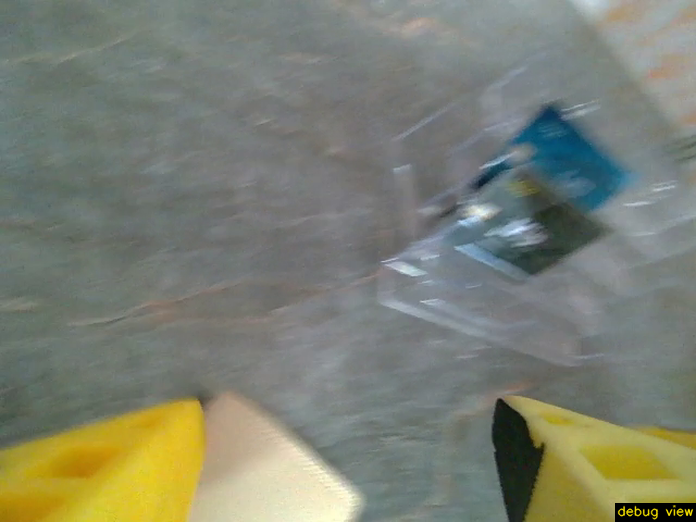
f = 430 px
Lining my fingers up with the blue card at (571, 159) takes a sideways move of 10.9cm to the right.
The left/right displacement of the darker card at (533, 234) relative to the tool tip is 9.8cm to the right.
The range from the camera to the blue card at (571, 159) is 20.9cm.
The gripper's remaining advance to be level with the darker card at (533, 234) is 14.2cm.
